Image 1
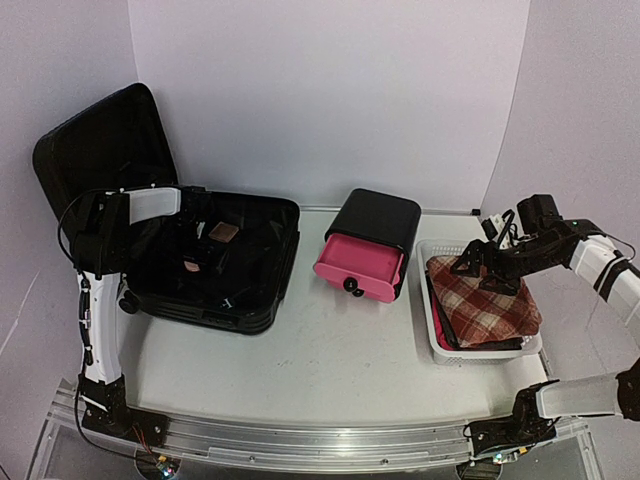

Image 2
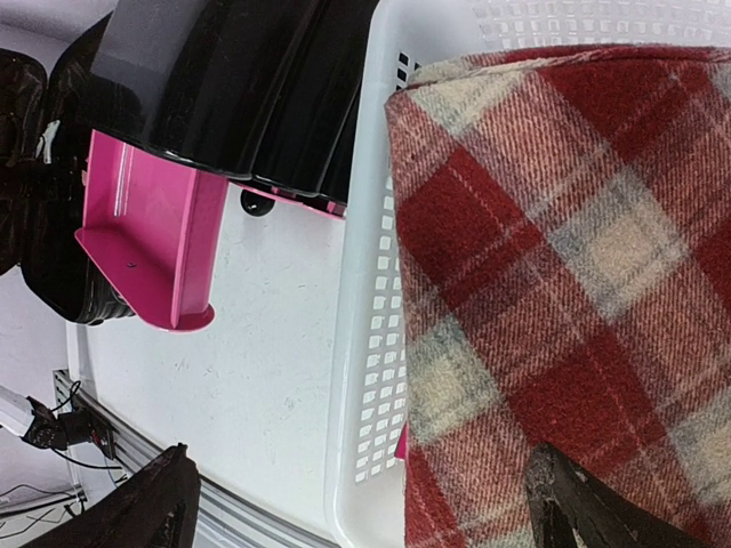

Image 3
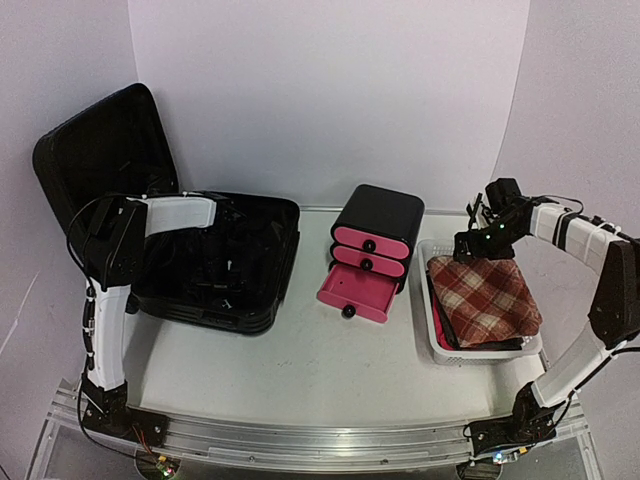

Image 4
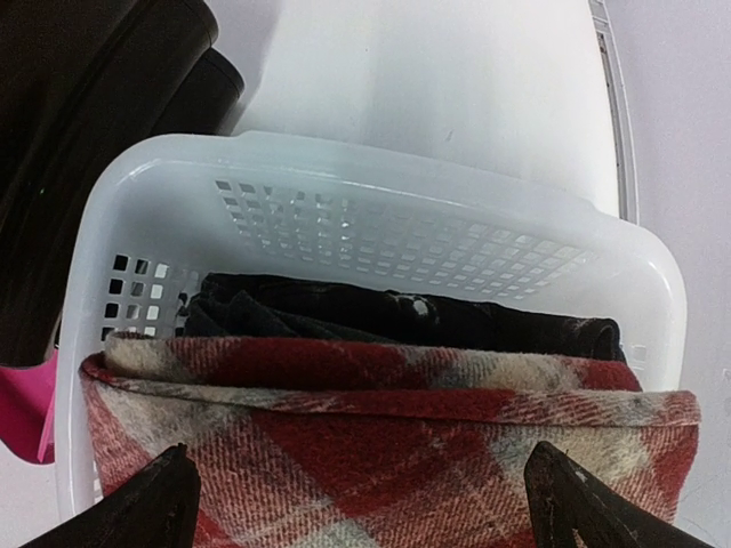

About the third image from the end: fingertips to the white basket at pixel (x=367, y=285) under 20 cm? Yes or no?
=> Yes
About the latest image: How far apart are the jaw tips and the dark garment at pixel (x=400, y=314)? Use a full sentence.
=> The gap from the gripper tips to the dark garment at pixel (x=400, y=314) is around 11.5 cm.
